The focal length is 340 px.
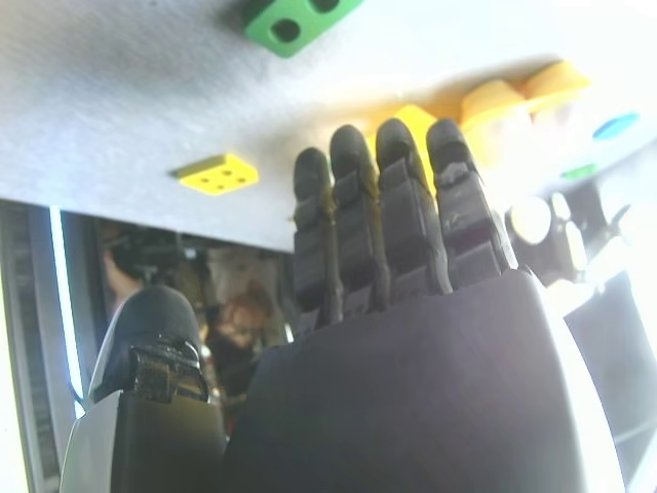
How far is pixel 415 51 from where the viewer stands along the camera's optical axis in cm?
17.0

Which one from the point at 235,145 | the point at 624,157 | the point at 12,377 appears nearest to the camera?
the point at 235,145

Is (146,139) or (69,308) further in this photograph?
(69,308)

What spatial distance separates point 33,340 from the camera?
32.3 cm

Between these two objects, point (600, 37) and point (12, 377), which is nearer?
point (600, 37)

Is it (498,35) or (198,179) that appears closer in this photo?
(498,35)

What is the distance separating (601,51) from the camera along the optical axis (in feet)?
0.691

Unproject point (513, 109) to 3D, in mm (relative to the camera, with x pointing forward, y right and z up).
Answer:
(201, 97, 91)

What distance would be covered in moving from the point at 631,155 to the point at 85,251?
0.704 meters

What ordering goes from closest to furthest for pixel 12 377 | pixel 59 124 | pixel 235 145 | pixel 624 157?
1. pixel 59 124
2. pixel 235 145
3. pixel 12 377
4. pixel 624 157

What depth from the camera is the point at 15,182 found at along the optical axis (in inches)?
7.34

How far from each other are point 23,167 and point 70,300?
0.687 ft

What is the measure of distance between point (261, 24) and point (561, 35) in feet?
0.550

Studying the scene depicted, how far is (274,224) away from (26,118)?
0.250 m

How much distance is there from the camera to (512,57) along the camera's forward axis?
0.194m

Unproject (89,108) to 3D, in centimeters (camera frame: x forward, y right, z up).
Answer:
(15.0, -11.8, 6.9)

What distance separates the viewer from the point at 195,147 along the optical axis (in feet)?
0.659

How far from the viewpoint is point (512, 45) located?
0.604 feet

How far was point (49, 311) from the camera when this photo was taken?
12.93 inches

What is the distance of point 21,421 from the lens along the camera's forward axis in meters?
0.318

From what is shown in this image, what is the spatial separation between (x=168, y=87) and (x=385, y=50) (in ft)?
0.335

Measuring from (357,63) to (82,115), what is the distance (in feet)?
0.431

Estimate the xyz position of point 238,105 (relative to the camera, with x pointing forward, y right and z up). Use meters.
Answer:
(0.175, -0.058, 0.081)
